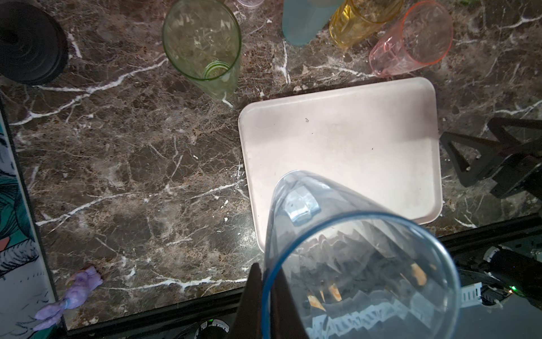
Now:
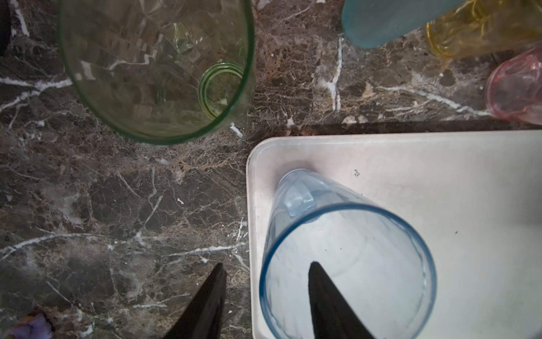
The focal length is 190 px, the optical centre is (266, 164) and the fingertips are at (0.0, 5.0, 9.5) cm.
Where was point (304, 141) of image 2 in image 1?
[271, 104]
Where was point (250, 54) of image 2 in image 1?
[239, 48]
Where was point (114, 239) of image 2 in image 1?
[149, 193]
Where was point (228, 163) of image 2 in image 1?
[225, 125]
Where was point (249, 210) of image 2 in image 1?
[244, 155]
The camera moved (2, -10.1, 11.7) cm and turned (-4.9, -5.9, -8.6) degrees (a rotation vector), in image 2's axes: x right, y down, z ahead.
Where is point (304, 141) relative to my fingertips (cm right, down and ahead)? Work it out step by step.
In image 1: (271, 104)
Lens distortion: small, but non-square pixels can throw off triangulation
Depth by eye ≈ 21.3 cm
Right of the camera ≈ 4.2 cm
Down from the camera ≈ -2.4 cm
Offset = (right, down, depth) − fingertips = (4.2, -2.4, 21.3) − (0.0, 5.0, 9.5) = (4.2, -7.4, 11.8) cm
Is that point where the fingertips would close? no
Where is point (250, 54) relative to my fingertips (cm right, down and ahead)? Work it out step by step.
In image 1: (239, 48)
Lens distortion: small, but non-square pixels can throw off triangulation
Depth by eye ≈ 8.0 cm
Right of the camera ≈ -0.7 cm
Down from the camera ≈ -4.3 cm
Offset = (right, down, depth) − fingertips = (-0.7, -4.3, 8.0) − (0.0, 5.0, 9.5) = (-0.7, -9.3, -1.5) cm
Is that point where the fingertips would close? no
